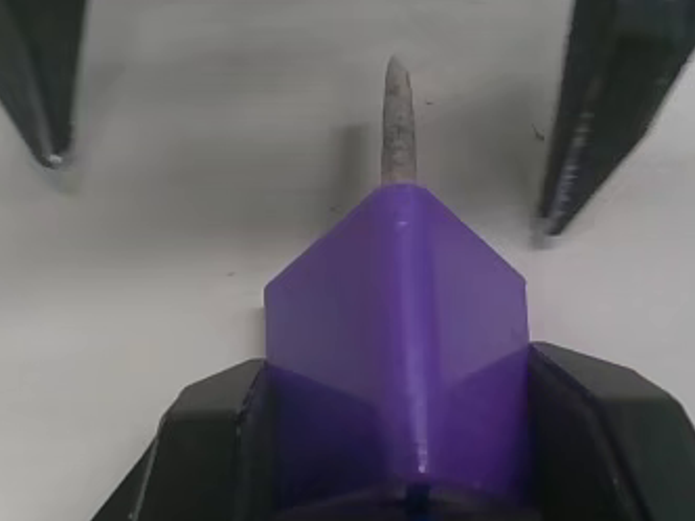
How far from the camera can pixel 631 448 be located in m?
0.07

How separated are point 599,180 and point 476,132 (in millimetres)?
24

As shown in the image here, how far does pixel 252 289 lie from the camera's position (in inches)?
4.19

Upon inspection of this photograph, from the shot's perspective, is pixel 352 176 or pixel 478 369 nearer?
pixel 478 369

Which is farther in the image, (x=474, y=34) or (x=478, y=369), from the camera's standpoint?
(x=474, y=34)

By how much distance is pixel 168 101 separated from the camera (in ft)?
0.40

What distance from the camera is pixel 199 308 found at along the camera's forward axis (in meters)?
0.10

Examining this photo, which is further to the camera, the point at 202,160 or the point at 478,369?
the point at 202,160

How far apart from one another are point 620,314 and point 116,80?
79mm

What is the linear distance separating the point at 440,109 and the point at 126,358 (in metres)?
0.06

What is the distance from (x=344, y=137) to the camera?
118 mm

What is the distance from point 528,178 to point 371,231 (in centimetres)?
3.9

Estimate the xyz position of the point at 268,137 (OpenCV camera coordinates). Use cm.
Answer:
(-1.1, -1.8, 11.9)

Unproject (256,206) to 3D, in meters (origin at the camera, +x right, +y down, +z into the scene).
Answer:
(-0.012, -0.007, 0.113)

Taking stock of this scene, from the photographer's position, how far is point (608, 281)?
10.6 centimetres

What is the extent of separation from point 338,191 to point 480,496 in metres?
0.05

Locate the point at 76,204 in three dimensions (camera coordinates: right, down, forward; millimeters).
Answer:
(-37, -8, 113)

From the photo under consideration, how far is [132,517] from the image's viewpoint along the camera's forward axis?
66mm

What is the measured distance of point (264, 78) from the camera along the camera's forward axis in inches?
4.88

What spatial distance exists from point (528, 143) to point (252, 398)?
0.189ft

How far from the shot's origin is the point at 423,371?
0.07 m
